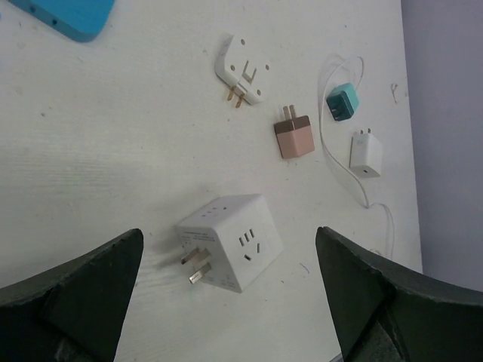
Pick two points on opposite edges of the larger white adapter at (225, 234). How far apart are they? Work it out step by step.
True size ≈ 8.1 cm
Edge pixels: (212, 202), (246, 287)
Size in the image = √((246 - 212)² + (287 - 202)²) = 92 px
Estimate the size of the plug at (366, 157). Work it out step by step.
True size ≈ 7.3 cm
Edge pixels: (366, 133), (366, 177)
Size in the image = 177 - 133 = 44 px
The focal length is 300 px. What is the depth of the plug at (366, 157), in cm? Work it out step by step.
Distance = focal length · true size / size in the image = 300 · 7.3 / 44 = 49.8 cm
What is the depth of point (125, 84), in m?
0.23
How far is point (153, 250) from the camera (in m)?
0.24
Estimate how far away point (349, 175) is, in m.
0.47
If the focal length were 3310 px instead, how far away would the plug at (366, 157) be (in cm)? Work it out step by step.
Distance = focal length · true size / size in the image = 3310 · 7.3 / 44 = 549.2 cm
